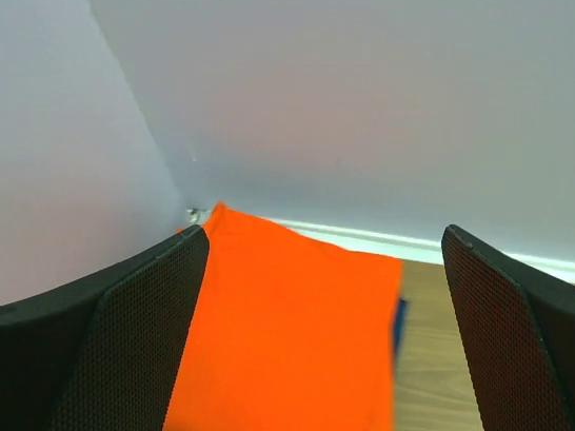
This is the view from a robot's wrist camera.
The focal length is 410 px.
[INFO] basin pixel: not in the image
